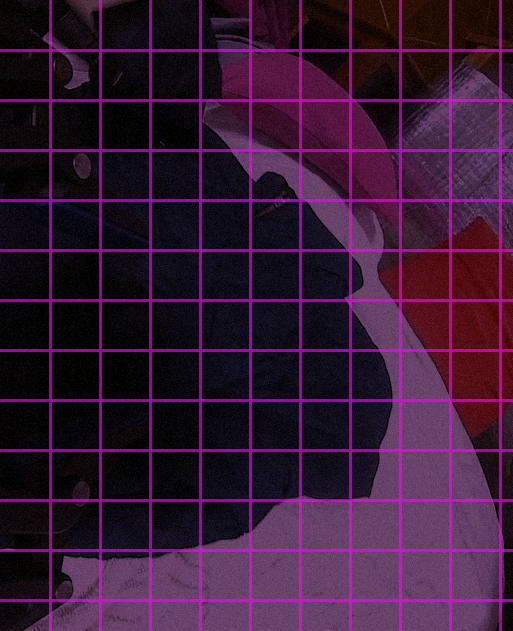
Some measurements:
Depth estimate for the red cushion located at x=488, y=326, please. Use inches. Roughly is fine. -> Depth: 24 inches.
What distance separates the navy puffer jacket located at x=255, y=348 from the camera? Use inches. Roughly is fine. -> It's roughly 10 inches from the lens.
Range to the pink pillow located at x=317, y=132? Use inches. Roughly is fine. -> Depth: 19 inches.
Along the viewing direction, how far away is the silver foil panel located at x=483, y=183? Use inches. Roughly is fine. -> It's 29 inches away.
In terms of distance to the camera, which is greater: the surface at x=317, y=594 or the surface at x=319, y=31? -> The surface at x=319, y=31 lies farther out.
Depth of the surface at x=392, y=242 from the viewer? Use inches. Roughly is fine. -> 36 inches from the camera.
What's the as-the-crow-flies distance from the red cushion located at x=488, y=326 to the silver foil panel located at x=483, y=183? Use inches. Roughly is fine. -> Estimated: 16 inches.
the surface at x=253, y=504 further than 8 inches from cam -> No
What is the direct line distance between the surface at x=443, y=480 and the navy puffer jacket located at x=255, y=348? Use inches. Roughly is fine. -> About 11 inches, straight-line.
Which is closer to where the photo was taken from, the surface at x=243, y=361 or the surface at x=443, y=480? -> The surface at x=243, y=361 is nearer.
